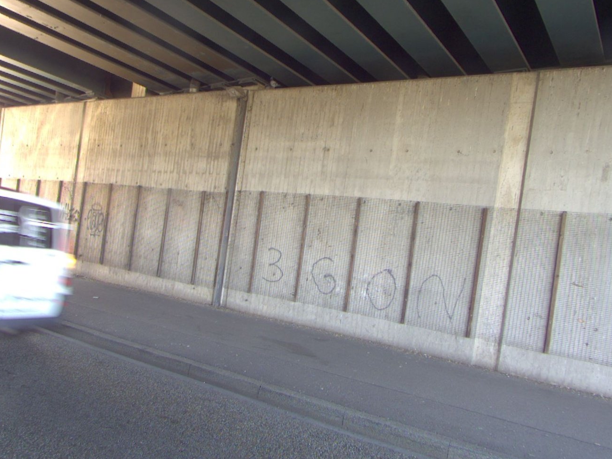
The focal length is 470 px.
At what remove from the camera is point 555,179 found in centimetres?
714

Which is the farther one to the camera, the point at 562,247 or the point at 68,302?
the point at 562,247

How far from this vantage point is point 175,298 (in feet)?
33.7

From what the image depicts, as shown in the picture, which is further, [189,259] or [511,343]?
[189,259]

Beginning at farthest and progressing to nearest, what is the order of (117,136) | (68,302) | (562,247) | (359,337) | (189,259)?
(117,136) > (189,259) > (359,337) > (562,247) > (68,302)

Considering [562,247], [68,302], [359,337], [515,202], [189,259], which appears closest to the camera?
[68,302]

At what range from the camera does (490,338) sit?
288 inches

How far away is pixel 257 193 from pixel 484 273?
15.2 feet

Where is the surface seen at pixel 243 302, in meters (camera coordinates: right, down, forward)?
(-1.30, 1.46, 9.48)

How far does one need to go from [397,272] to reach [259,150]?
12.4 feet

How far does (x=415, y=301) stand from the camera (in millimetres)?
7895

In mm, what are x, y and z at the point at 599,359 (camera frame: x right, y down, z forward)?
(4060, 1739, 6612)

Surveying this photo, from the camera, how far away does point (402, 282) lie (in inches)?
316

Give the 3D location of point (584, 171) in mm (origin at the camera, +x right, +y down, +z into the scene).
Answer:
(3987, -785, 7002)

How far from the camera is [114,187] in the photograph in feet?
38.3

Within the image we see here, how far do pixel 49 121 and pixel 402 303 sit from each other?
11404 mm

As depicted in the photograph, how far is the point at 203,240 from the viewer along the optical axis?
33.3 feet

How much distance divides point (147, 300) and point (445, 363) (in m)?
5.98

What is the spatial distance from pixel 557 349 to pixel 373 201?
142 inches

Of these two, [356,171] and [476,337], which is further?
[356,171]

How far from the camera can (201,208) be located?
10214 mm

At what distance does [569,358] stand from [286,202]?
5340 mm

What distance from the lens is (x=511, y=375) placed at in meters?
7.07
